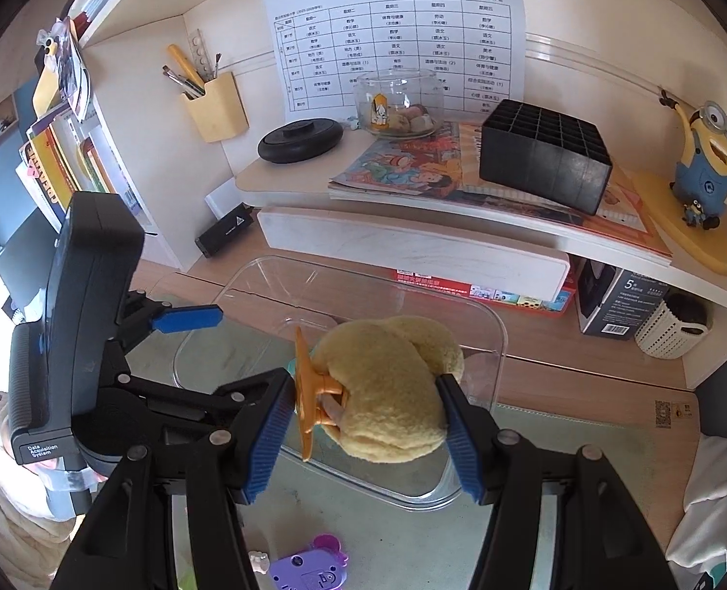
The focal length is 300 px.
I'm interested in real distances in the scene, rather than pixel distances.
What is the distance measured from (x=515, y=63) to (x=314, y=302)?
0.356 metres

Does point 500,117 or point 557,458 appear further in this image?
point 500,117

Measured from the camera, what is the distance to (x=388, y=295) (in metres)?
0.348

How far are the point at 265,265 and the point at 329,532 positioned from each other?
0.347 metres

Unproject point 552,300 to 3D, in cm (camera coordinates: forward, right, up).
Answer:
(18.0, 13.2, -0.3)

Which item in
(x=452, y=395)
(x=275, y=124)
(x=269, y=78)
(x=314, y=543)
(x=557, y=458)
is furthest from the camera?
(x=275, y=124)

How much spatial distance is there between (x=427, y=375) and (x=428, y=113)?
25.1cm

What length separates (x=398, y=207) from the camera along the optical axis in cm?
19.5

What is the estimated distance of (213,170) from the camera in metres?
0.430

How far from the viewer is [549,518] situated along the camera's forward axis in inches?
6.41

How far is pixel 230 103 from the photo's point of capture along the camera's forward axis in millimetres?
332

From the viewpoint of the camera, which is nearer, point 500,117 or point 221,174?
point 500,117

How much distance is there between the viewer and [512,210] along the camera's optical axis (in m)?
0.165

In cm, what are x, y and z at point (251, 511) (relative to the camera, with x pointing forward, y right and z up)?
(20.2, -10.0, -19.2)

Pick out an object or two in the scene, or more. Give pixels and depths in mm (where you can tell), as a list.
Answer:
- purple toy (307,573)
- black organiser (543,157): 145 mm
- yellow plush duck (387,391): 94 mm
- grey mat (412,557)

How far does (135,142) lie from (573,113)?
1.758 ft

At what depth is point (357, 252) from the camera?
222 millimetres

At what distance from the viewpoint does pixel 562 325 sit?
0.288 metres
